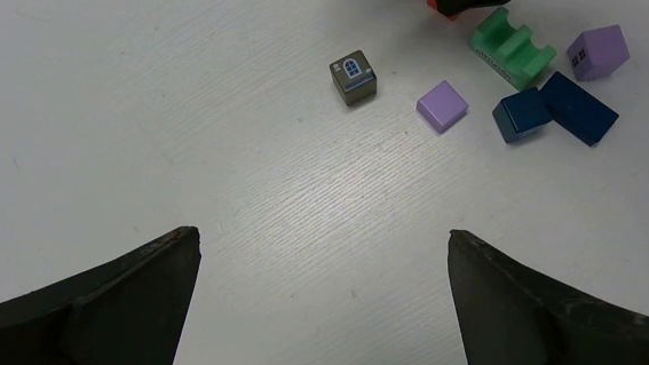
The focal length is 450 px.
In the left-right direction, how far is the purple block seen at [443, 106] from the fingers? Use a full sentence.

Lining my fingers up with the purple block seen at [443, 106] takes a sideways move of 8.9 centimetres right.

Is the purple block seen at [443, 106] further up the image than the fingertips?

Yes.

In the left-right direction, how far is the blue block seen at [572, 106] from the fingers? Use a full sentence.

Lining my fingers up with the blue block seen at [572, 106] takes a sideways move of 19.0 centimetres right.

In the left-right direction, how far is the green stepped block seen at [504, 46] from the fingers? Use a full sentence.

Lining my fingers up with the green stepped block seen at [504, 46] takes a sideways move of 13.5 centimetres right.

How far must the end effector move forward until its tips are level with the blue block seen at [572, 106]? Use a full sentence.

In the pointing direction, the distance still to close between the jaws and the blue block seen at [572, 106] is 19.3 centimetres.

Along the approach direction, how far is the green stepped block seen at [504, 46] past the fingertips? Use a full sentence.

Looking down the gripper's axis, the fingertips are behind the green stepped block seen at [504, 46] by 23.0 centimetres.

